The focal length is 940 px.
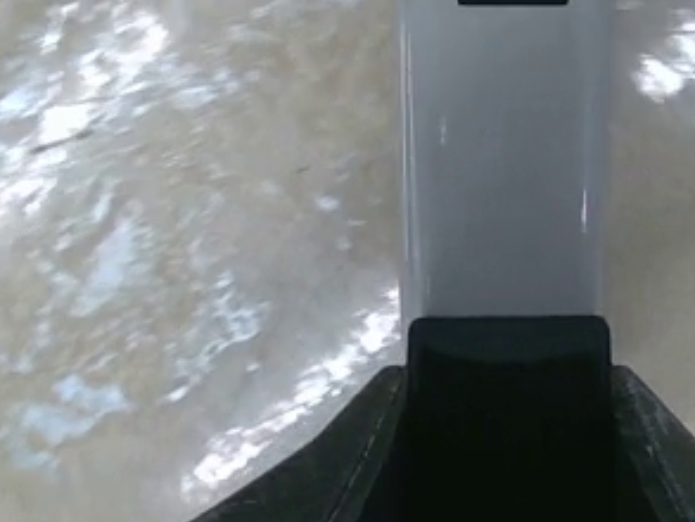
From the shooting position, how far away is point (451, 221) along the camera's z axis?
12.1cm

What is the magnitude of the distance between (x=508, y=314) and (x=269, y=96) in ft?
0.204

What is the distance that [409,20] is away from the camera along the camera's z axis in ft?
0.381

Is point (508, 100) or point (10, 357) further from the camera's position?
point (10, 357)

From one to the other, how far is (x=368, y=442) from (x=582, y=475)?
30mm

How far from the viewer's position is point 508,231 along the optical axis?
0.120 meters

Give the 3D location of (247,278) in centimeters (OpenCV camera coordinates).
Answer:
(-1.7, 0.3, 17.6)

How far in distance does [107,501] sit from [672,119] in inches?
5.36

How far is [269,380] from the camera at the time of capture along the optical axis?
185mm

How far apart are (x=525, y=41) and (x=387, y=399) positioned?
0.050 meters

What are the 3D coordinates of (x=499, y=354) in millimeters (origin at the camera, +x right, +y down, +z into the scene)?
(19, 12, 118)

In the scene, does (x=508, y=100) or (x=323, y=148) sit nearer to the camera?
(x=508, y=100)

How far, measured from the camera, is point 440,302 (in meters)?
0.123

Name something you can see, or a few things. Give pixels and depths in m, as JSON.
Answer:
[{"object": "grey-white stapler", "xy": [506, 117], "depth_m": 0.117}]

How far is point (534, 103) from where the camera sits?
11.6 cm

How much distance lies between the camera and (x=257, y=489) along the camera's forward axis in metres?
0.096

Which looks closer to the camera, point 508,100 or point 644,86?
point 508,100

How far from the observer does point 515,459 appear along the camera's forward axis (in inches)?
4.67
